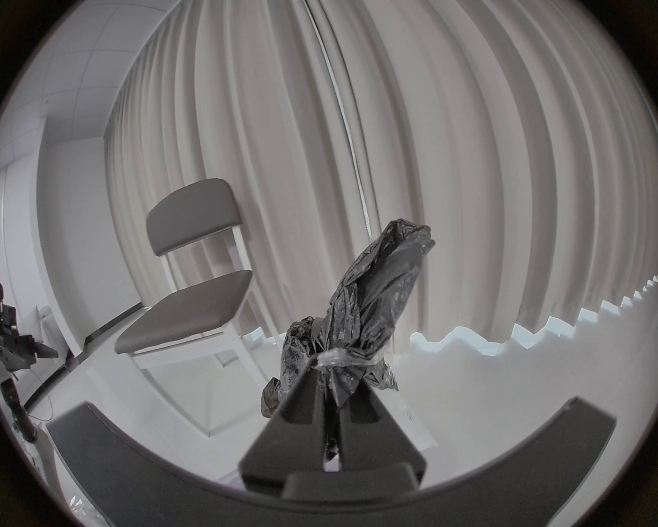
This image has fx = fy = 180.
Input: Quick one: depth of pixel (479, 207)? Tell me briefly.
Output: The distance between the lens and pixel (479, 207) is 0.402 m.
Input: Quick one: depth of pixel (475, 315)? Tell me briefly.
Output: The distance between the lens and pixel (475, 315) is 0.527 m.
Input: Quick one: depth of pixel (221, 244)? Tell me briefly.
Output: The distance between the lens and pixel (221, 244) is 0.803 m.
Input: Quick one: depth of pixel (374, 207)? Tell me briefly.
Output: The distance between the lens and pixel (374, 207) is 0.454 m.
